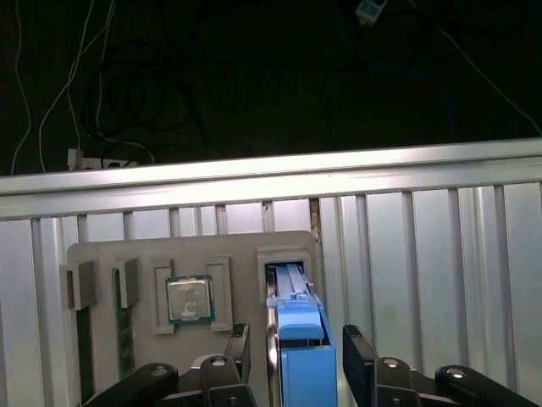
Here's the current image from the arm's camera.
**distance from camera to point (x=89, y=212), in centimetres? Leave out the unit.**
29

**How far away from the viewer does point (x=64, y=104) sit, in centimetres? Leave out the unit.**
113

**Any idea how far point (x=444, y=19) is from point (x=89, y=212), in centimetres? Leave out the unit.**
130

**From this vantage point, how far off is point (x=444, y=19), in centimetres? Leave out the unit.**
113

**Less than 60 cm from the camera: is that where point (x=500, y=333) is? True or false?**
True.

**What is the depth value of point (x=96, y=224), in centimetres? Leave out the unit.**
29

